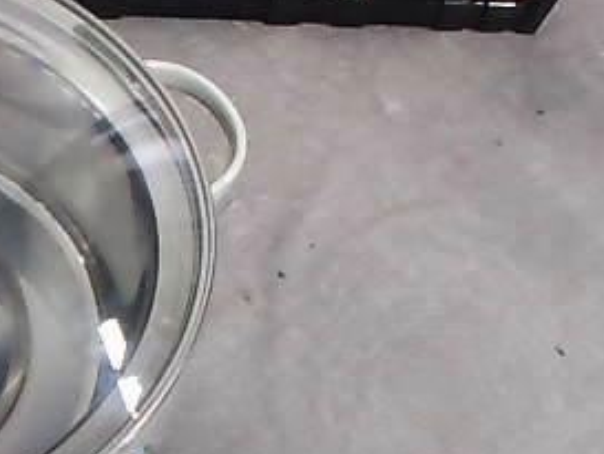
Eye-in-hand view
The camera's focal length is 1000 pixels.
camera to point (87, 100) distance pls
I need it in cm. Answer: 40.3 centimetres.
camera to point (328, 266) distance pls
I need it in cm. Answer: 54.8 centimetres.
camera to point (324, 348) distance pls
I need it in cm. Answer: 51.7 centimetres.
camera to point (370, 370) distance pls
I need it in cm. Answer: 51.7 centimetres.
camera to point (419, 275) distance pls
I need it in cm. Answer: 56.5 centimetres.
camera to point (554, 359) distance pls
I need it in cm. Answer: 56.1 centimetres.
Not the pixel distance, the real one: how far is point (419, 275) from point (370, 370), in cm? Answer: 7.3 centimetres.
